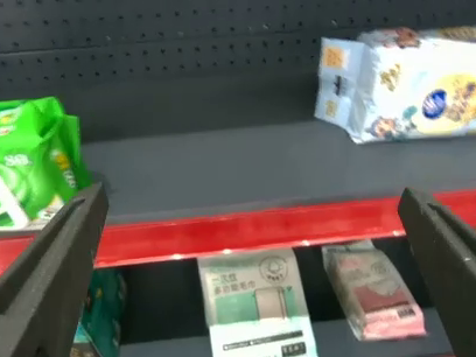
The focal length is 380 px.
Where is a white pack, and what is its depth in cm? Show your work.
Position in the image: (449, 81)
Edges: (447, 28), (455, 134)
Size in the image = √((455 - 447)² + (134 - 28)²) = 106 px
Actual size ≈ 10.9 cm
Distance from the camera = focal length × actual size / size in the image = 380 × 10.9 / 106 = 39.1 cm
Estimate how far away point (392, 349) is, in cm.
67.0
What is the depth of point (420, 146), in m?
0.419
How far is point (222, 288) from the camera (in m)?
0.657
